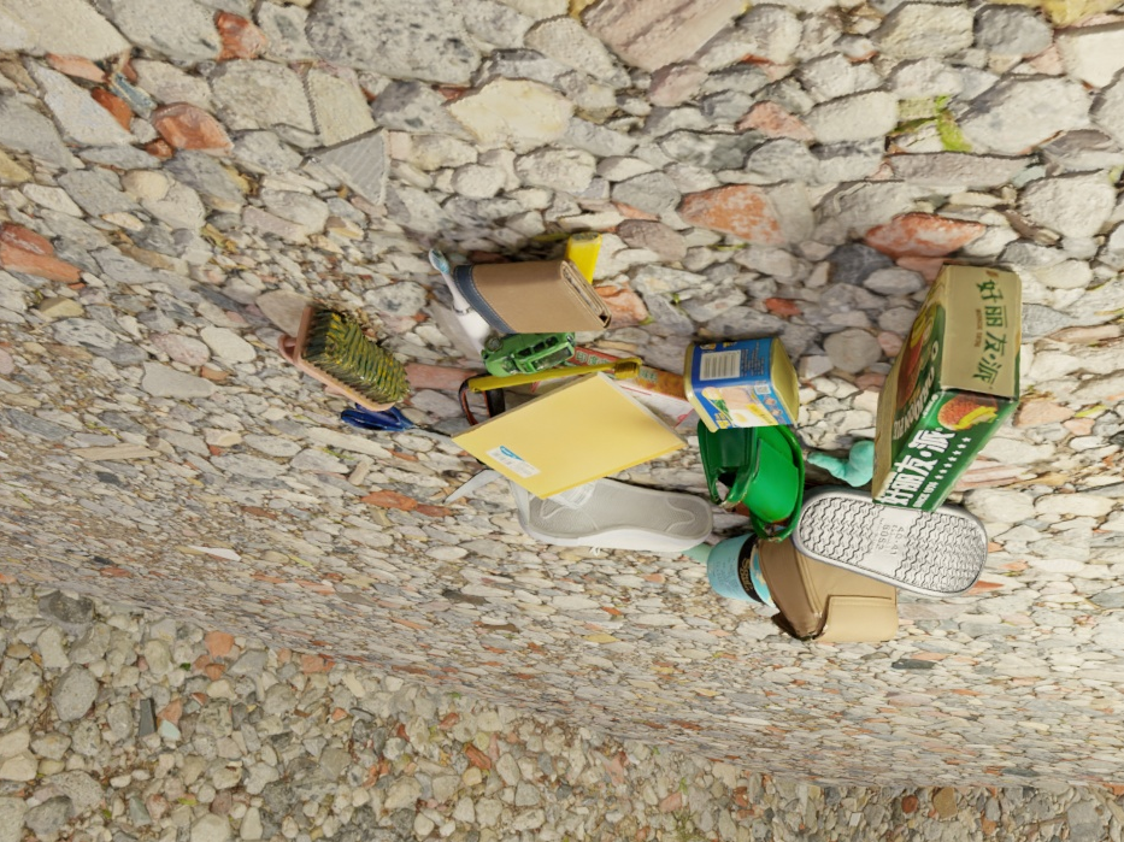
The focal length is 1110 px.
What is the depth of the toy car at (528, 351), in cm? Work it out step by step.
Opposite edges: (481, 356), (574, 348)
Real size across the view ~ 8.7 cm
Size in pixels = sqrt((574 - 481)**2 + (356 - 348)**2) = 93 px
Distance = focal length * real size / size in pixels = 1110 * 8.7 / 93 = 103.8 cm
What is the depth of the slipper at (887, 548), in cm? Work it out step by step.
Opposite edges: (795, 526), (986, 560)
Real size across the view ~ 22.2 cm
Size in pixels = sqrt((986 - 795)**2 + (560 - 526)**2) = 194 px
Distance = focal length * real size / size in pixels = 1110 * 22.2 / 194 = 127.0 cm
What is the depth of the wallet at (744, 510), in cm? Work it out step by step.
Opposite edges: (723, 498), (844, 483)
Real size across the view ~ 14.4 cm
Size in pixels = sqrt((844 - 723)**2 + (498 - 483)**2) = 122 px
Distance = focal length * real size / size in pixels = 1110 * 14.4 / 122 = 131.0 cm
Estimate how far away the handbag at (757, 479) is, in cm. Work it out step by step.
Opposite edges: (763, 426), (763, 538)
Real size across the view ~ 11.4 cm
Size in pixels = 538 - 426 = 112 px
Distance = focal length * real size / size in pixels = 1110 * 11.4 / 112 = 113.0 cm
